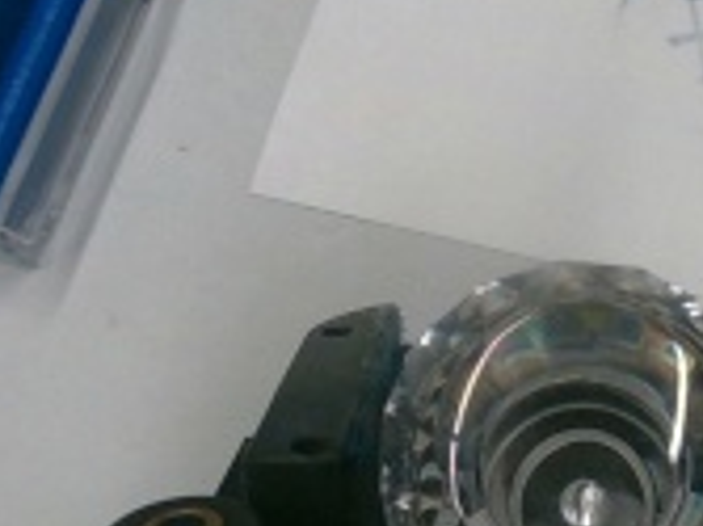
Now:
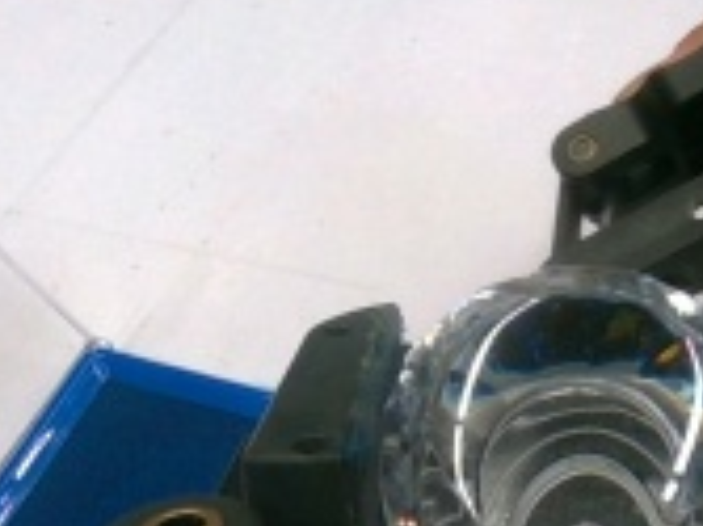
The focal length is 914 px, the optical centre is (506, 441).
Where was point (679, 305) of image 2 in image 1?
moved
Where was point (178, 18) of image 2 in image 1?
out of view
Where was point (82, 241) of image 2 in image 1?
out of view
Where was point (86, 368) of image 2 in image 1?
out of view
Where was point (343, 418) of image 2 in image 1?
on the gripper
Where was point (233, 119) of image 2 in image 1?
out of view
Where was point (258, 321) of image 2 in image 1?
out of view
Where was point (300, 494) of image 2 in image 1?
on the gripper
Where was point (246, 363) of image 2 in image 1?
out of view
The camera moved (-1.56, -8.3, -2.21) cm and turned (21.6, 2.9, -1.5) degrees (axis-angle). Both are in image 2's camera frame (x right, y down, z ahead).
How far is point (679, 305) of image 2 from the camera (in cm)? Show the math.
In image 1: it moved, so can't triangulate
Estimated depth ~ 9.9 cm
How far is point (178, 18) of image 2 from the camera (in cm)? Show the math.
In image 1: out of view, so can't triangulate
Estimated depth ~ 36.2 cm
